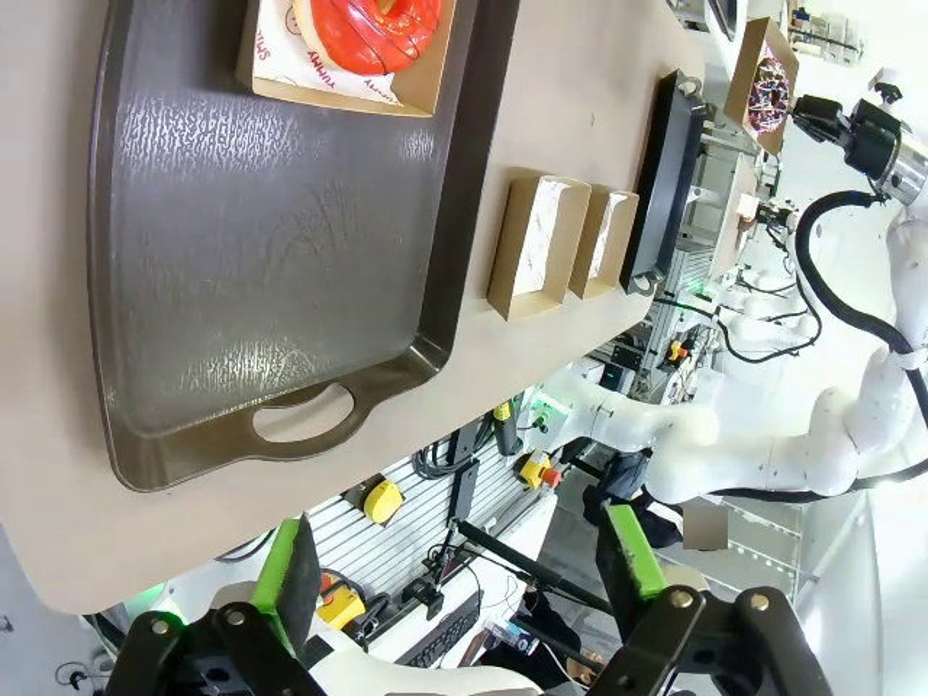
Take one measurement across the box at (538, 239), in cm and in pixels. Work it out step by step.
Actual size ≈ 15.2 cm
Endpoints: (522, 316), (553, 176)
Size in pixels = √((553 - 522)² + (316 - 176)²) = 143 px
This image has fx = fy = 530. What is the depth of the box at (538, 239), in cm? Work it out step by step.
Depth = focal length × actual size / size in pixels = 530 × 15.2 / 143 = 56.3 cm
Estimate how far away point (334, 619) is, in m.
0.656
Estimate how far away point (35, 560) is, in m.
0.209
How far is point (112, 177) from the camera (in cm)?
19.2
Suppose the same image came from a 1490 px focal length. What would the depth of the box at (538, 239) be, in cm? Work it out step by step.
Depth = focal length × actual size / size in pixels = 1490 × 15.2 / 143 = 158.4 cm
